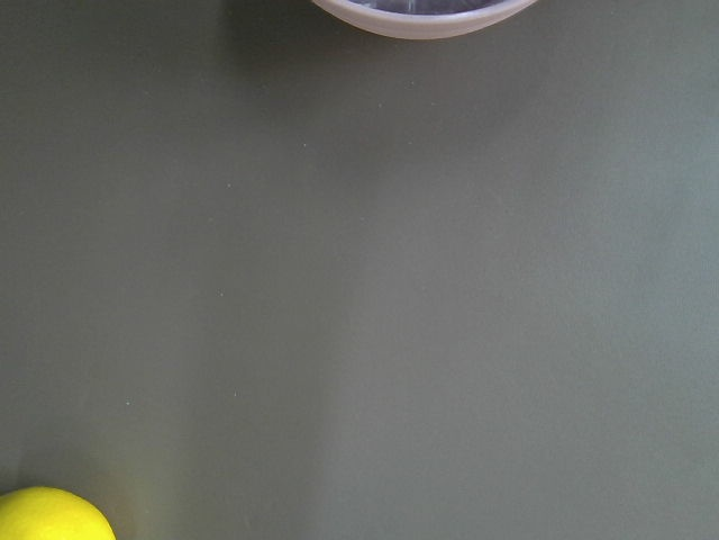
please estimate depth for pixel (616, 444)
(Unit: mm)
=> Around 326 millimetres.
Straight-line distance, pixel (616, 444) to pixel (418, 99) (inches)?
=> Around 9.8 inches.
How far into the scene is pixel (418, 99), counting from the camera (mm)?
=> Around 320 millimetres.
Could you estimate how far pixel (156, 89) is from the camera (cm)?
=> Around 32.8 centimetres.
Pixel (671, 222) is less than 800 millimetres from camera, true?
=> Yes.
